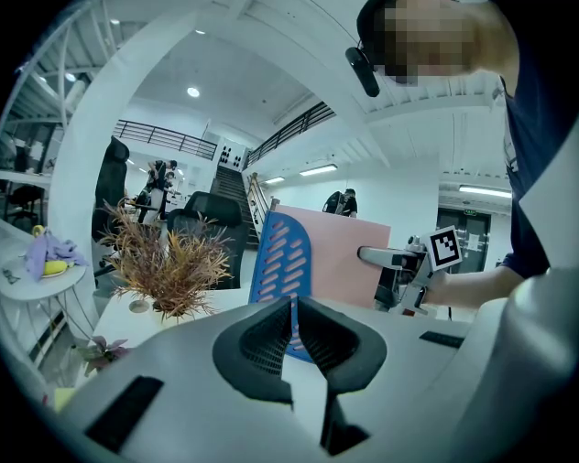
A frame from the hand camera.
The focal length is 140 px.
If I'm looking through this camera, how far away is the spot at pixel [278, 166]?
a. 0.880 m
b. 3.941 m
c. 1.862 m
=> b
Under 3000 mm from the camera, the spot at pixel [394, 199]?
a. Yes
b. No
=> a
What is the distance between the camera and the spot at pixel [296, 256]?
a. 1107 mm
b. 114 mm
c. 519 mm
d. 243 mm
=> d
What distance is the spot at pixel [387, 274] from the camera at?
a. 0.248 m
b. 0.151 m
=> a
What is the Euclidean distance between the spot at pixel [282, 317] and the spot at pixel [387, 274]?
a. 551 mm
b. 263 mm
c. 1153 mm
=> b
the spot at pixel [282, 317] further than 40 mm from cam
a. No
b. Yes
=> b
